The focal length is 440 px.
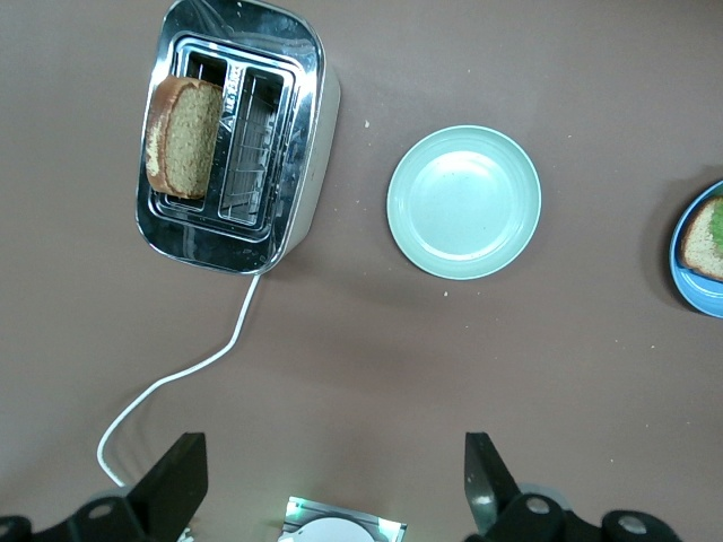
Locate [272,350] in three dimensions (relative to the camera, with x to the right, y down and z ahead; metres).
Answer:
(-0.136, 0.110, 0.644)

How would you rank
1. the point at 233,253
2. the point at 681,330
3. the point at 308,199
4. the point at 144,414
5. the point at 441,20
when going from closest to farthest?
the point at 233,253 → the point at 308,199 → the point at 441,20 → the point at 681,330 → the point at 144,414

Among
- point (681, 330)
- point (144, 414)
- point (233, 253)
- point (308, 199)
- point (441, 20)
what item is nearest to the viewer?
point (233, 253)

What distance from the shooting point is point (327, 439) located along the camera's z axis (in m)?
0.678

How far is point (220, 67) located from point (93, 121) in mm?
290

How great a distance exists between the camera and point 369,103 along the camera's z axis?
1.836ft

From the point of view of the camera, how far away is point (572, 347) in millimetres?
631

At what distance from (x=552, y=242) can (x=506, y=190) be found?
0.100 m

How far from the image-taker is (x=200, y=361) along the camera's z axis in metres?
0.650

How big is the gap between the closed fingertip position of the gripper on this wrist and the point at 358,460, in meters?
0.568

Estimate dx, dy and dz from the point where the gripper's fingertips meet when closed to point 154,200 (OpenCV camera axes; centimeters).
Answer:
(-19.0, -13.4, 24.8)

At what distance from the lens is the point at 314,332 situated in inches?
25.03

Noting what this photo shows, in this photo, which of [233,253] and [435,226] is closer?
[233,253]

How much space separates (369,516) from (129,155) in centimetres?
65.5

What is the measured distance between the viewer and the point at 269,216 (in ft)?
1.363

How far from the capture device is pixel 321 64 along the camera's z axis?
38.6 centimetres

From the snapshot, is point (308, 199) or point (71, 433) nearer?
point (308, 199)

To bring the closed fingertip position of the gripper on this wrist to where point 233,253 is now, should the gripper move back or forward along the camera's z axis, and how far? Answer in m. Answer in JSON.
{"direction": "forward", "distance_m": 0.260}

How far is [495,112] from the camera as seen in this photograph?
1.832 feet

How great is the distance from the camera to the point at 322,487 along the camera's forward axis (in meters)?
0.699

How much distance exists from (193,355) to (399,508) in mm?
409

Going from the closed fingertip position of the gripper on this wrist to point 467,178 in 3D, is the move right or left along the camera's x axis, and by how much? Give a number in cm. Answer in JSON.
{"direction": "right", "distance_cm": 14.4}

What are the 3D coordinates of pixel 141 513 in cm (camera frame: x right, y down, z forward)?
(-5.7, 6.1, 11.1)

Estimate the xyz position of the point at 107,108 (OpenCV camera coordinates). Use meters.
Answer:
(-0.337, -0.219, 0.569)

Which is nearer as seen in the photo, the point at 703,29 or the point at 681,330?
the point at 703,29

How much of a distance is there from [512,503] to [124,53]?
2.152 feet

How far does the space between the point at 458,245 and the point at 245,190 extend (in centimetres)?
29.0
